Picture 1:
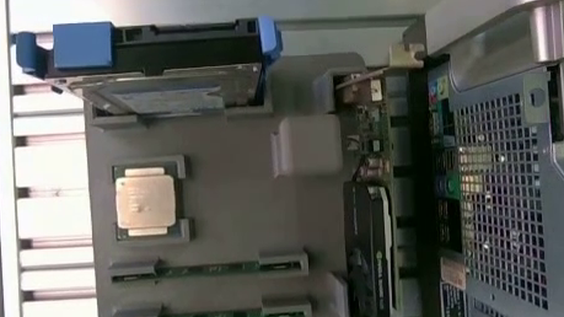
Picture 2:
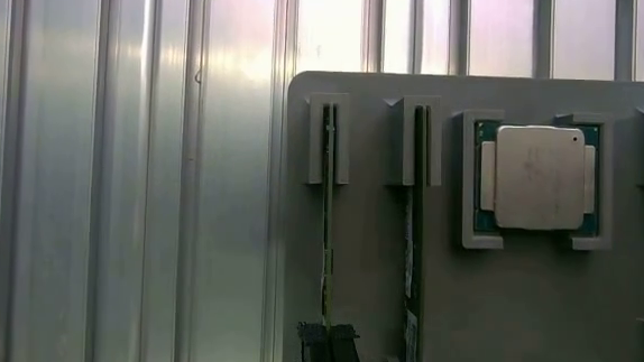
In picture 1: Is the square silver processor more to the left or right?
left
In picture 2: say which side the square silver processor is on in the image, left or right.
right
